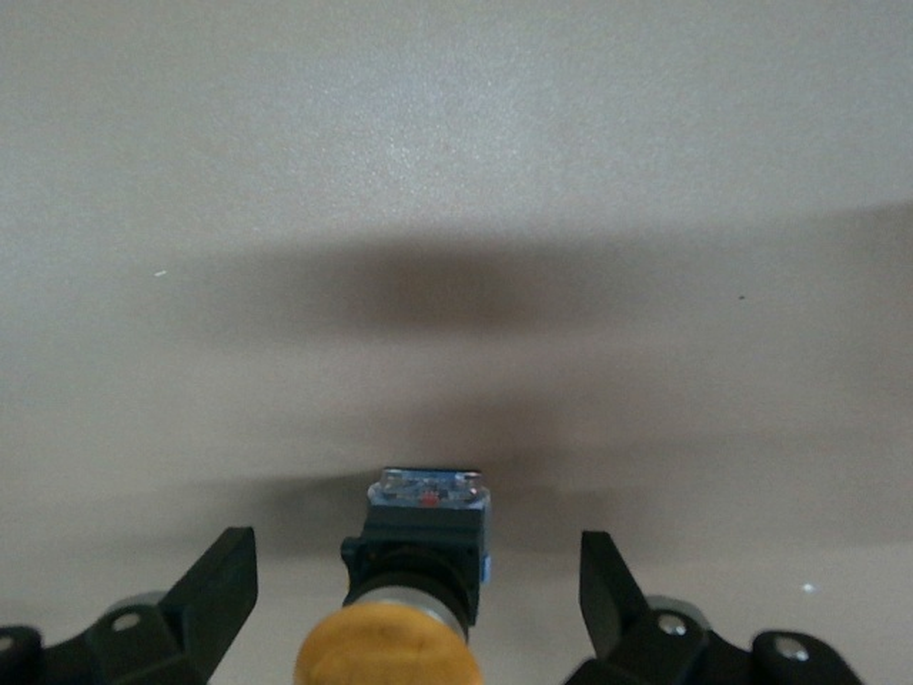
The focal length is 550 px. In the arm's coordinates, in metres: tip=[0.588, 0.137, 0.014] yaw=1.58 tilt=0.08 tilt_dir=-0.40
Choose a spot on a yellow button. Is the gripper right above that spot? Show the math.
Yellow button: pixel (385, 650)
Going straight down, the gripper lands at: (429, 509)
Error right in the image ≈ -0.002 m
Error up in the image ≈ 0.011 m (as if seen from straight overhead; perspective puts the point's pixel below the landing spot)
Image right, in the arm's axes = (cos(yaw), sin(yaw)) = (cos(1.58), sin(1.58)) = (-0.009, 1.000)
Image up, in the arm's axes = (-sin(yaw), cos(yaw)) = (-1.000, -0.009)
Move = error right · image right + error up · image up = -0.002 · (-0.009, 1.000) + 0.011 · (-1.000, -0.009) = (-0.011, -0.002) m
Target = tip + move = (0.588, 0.137) + (-0.011, -0.002) = (0.577, 0.135) m
Length of the move = √((-0.011)² + (-0.002)²) = 0.011 m
Lined up (within 0.02 m)? 0.011 < 0.02, so yes
